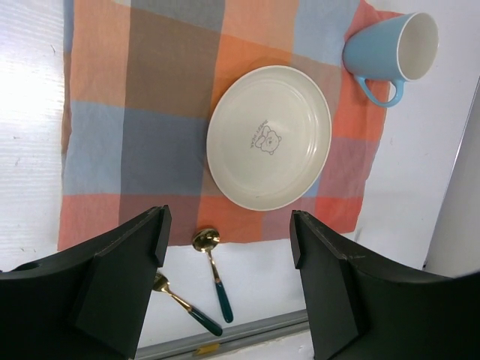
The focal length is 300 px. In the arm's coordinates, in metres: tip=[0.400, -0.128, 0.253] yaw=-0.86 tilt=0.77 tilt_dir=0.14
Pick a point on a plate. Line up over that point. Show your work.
Plate: pixel (268, 136)
Going straight down, the gripper lands at: (145, 152)
Gap right in the image ≈ 0.170 m
Gap up in the image ≈ 0.012 m
Image right, in the arm's axes = (cos(yaw), sin(yaw)) = (cos(-0.86), sin(-0.86)) = (0.652, -0.758)
Image up, in the arm's axes = (-sin(yaw), cos(yaw)) = (0.758, 0.652)
Move = gap right × image right + gap up × image up = 0.170 × (0.652, -0.758) + 0.012 × (0.758, 0.652) = (0.120, -0.121) m
Target = tip + move = (0.400, -0.128) + (0.120, -0.121) = (0.520, -0.249) m
Length of the move = √(0.120² + (-0.121)²) = 0.170 m
Already lined up (within 0.02 m)? 0.170 ≥ 0.02, so no
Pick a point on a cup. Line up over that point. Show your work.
Cup: pixel (394, 50)
Going straight down, the gripper lands at: (145, 152)
Gap right in the image ≈ 0.288 m
Gap up in the image ≈ 0.123 m
Image right, in the arm's axes = (cos(yaw), sin(yaw)) = (cos(-0.86), sin(-0.86)) = (0.652, -0.758)
Image up, in the arm's axes = (-sin(yaw), cos(yaw)) = (0.758, 0.652)
Move = gap right × image right + gap up × image up = 0.288 × (0.652, -0.758) + 0.123 × (0.758, 0.652) = (0.281, -0.138) m
Target = tip + move = (0.400, -0.128) + (0.281, -0.138) = (0.681, -0.266) m
Length of the move = √(0.281² + (-0.138)²) = 0.313 m
Already lined up (within 0.02 m)? 0.313 ≥ 0.02, so no
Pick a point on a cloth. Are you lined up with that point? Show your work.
Cloth: pixel (151, 70)
Going straight down, the gripper lands at: (145, 152)
Gap right in the image ≈ 0.011 m
Gap up in the image ≈ 0.092 m
Image right, in the arm's axes = (cos(yaw), sin(yaw)) = (cos(-0.86), sin(-0.86)) = (0.652, -0.758)
Image up, in the arm's axes = (-sin(yaw), cos(yaw)) = (0.758, 0.652)
Move = gap right × image right + gap up × image up = 0.011 × (0.652, -0.758) + 0.092 × (0.758, 0.652) = (0.077, 0.052) m
Target = tip + move = (0.400, -0.128) + (0.077, 0.052) = (0.477, -0.076) m
Length of the move = √(0.077² + 0.052²) = 0.093 m
Lined up (within 0.02 m)? 0.093 ≥ 0.02, so no
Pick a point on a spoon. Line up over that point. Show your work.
Spoon: pixel (205, 240)
Going straight down, the gripper lands at: (145, 152)
Gap right in the image ≈ 0.071 m
Gap up in the image ≈ -0.127 m
Image right, in the arm's axes = (cos(yaw), sin(yaw)) = (cos(-0.86), sin(-0.86)) = (0.652, -0.758)
Image up, in the arm's axes = (-sin(yaw), cos(yaw)) = (0.758, 0.652)
Move = gap right × image right + gap up × image up = 0.071 × (0.652, -0.758) + (-0.127) × (0.758, 0.652) = (-0.050, -0.137) m
Target = tip + move = (0.400, -0.128) + (-0.050, -0.137) = (0.350, -0.265) m
Length of the move = √((-0.050)² + (-0.137)²) = 0.146 m
Already lined up (within 0.02 m)? 0.146 ≥ 0.02, so no
